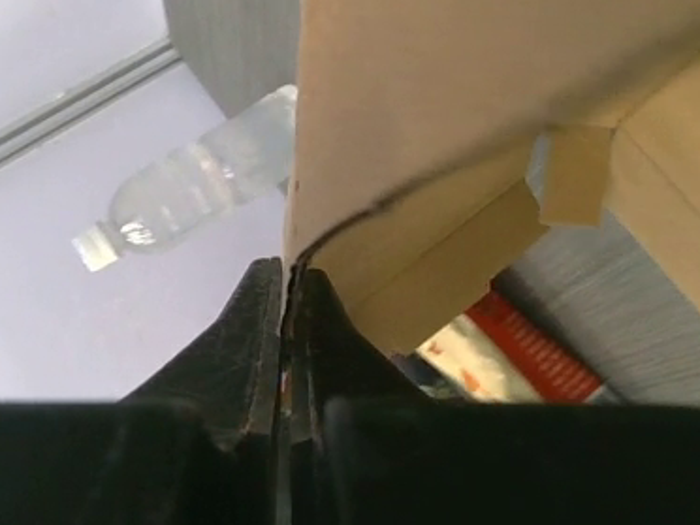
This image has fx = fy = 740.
deeper object, the point at (x=697, y=309) vs the point at (x=204, y=211): point at (x=204, y=211)
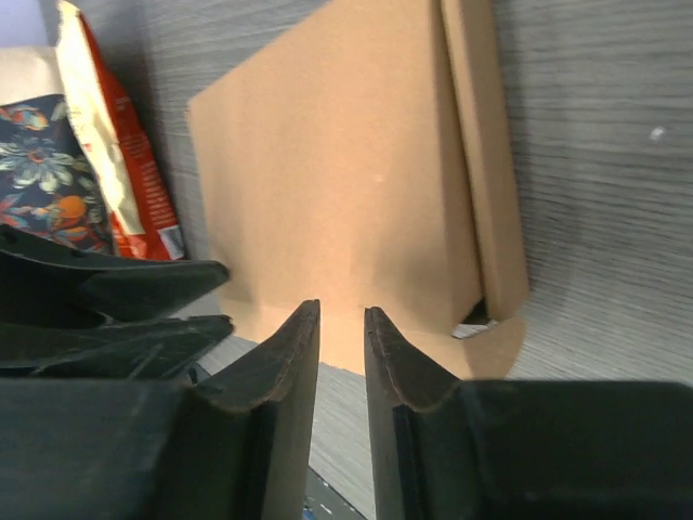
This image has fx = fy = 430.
deeper object, the point at (x=558, y=299) vs the point at (x=349, y=385): point at (x=349, y=385)
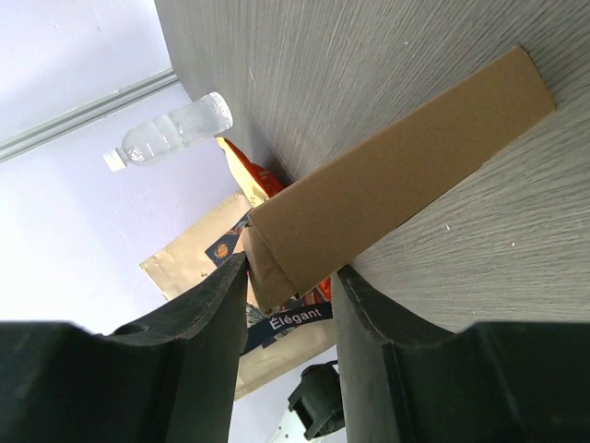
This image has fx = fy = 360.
deeper object, the point at (x=371, y=181) vs the point at (x=4, y=182): point at (x=4, y=182)
